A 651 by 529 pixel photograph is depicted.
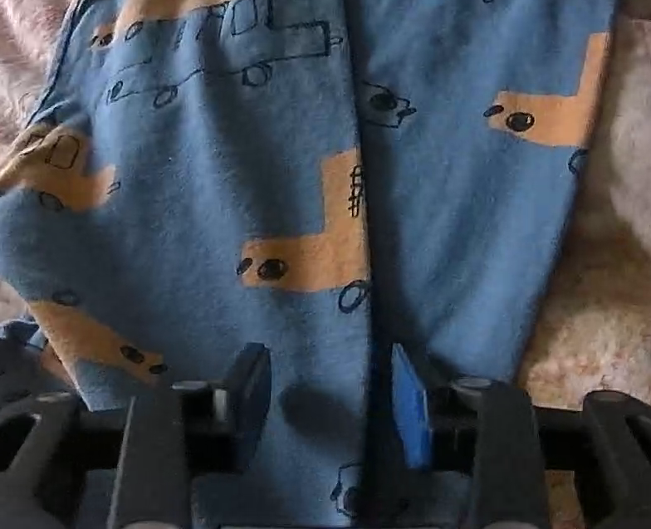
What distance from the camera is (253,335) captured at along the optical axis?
15.9 cm

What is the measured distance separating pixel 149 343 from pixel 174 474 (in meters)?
0.09

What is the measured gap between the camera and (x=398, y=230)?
16.3cm

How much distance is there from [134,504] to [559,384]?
10.3 centimetres

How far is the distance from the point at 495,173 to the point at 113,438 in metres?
0.11

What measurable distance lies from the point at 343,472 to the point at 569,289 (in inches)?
2.73

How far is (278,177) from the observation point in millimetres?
173

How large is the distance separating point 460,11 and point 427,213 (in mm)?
66

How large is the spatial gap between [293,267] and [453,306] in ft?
0.14

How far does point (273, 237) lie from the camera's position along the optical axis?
0.17 m

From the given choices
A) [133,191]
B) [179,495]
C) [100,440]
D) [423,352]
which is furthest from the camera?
[133,191]

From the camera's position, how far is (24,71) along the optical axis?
0.25 m

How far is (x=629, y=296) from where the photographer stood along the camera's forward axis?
135 mm

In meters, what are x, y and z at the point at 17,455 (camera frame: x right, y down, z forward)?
(-0.042, 0.027, 0.075)

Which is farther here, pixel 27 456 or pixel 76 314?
pixel 76 314

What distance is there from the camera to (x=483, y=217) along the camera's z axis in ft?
0.51

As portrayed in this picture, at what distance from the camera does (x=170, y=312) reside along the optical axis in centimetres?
16.8

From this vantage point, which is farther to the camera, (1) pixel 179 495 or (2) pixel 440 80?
(2) pixel 440 80

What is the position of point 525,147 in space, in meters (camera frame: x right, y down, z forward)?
(0.052, -0.030, 0.154)

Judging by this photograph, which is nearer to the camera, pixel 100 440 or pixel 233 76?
pixel 100 440

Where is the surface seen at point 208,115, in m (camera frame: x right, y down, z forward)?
(-0.035, -0.044, 0.179)

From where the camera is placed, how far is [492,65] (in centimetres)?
16.5

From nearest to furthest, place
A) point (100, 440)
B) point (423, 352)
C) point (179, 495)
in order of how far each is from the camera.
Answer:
1. point (179, 495)
2. point (100, 440)
3. point (423, 352)
